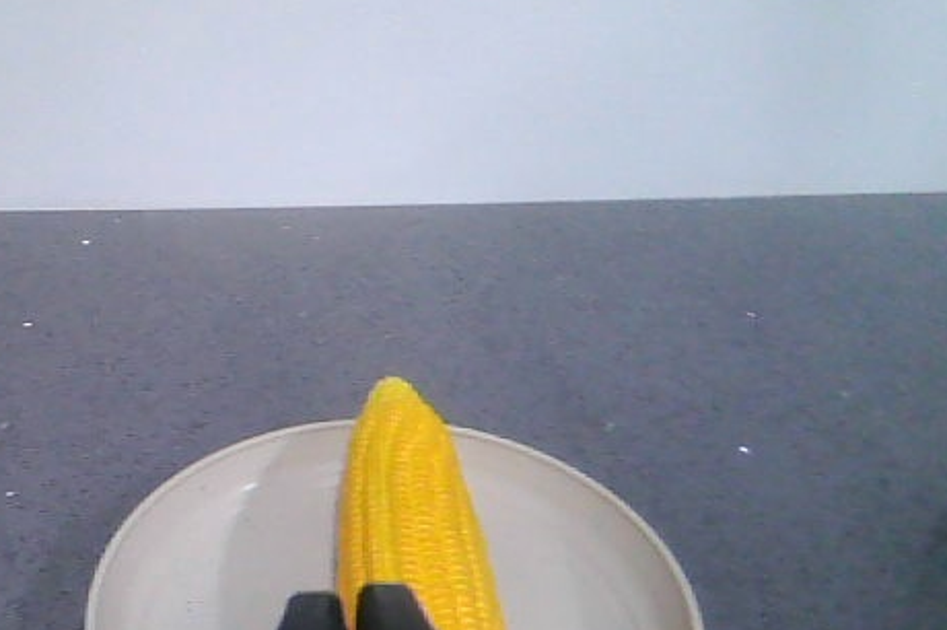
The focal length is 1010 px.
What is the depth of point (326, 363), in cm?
49.3
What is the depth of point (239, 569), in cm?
35.9
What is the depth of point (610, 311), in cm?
54.3
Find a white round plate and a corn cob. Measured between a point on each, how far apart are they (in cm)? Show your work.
White round plate: pixel (196, 577), depth ~ 35.6 cm
Corn cob: pixel (412, 534), depth ~ 33.0 cm
Difference in the image plane ~ 7.6 cm
Depth difference = 35.6 - 33.0 = 2.6 cm
Distance = sqrt(difference in the image plane**2 + depth difference**2) = sqrt(7.6**2 + 2.6**2) = 8.0 cm
